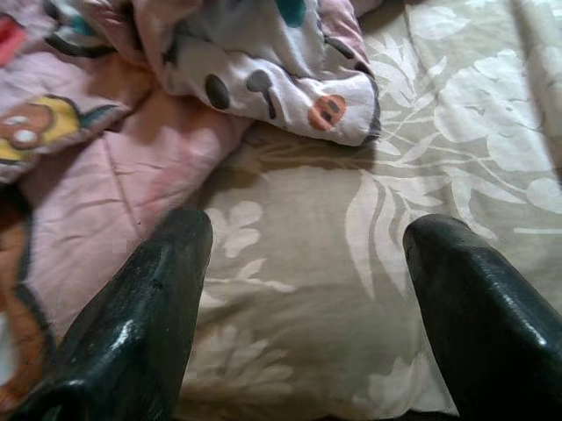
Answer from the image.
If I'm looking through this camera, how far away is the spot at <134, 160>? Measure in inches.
9.3 inches.
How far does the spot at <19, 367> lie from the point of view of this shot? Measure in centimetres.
20.8 centimetres.
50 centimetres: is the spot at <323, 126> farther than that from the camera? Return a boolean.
False
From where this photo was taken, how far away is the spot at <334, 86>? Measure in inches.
10.1 inches.
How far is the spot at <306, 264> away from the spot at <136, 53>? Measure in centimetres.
19.7 centimetres.
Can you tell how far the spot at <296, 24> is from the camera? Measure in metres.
0.257 metres.
